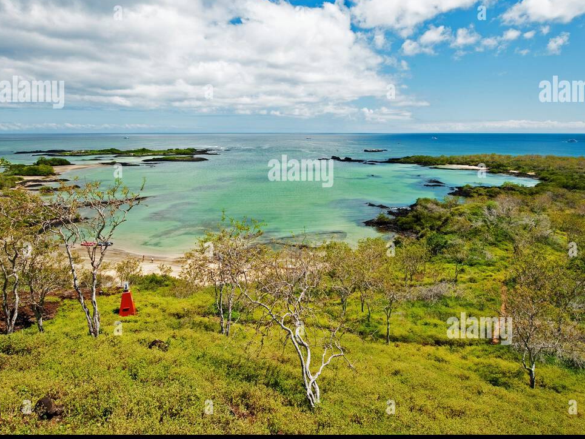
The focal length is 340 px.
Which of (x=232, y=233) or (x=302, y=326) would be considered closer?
(x=302, y=326)

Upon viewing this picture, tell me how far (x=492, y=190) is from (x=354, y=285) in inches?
2426

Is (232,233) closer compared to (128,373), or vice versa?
(128,373)

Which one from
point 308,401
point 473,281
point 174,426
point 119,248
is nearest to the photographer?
point 174,426

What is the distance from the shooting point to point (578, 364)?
2092cm

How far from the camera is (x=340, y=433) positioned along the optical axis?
40.7 feet

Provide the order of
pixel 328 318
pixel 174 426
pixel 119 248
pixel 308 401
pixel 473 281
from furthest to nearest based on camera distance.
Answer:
pixel 119 248 → pixel 473 281 → pixel 328 318 → pixel 308 401 → pixel 174 426

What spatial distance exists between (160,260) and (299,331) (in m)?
31.2

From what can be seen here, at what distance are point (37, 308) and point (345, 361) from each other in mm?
19813

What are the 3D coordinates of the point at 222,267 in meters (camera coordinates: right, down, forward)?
(-4.34, 2.95, 21.32)

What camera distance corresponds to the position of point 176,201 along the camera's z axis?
69017 mm

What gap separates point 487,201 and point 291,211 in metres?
35.5

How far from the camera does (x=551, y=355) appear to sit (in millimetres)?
22032

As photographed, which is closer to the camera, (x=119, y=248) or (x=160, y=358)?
(x=160, y=358)

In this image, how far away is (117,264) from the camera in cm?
3546

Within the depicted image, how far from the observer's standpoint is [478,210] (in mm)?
53732

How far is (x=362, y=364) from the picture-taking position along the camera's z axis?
1989 cm

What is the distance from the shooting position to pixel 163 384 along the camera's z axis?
1486cm

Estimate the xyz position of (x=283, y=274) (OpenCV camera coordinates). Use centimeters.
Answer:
(-45, 281, 1773)

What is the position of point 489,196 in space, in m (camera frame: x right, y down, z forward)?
(41.47, -4.97, 69.80)

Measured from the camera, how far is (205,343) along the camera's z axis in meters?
20.0

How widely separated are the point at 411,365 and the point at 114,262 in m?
32.7
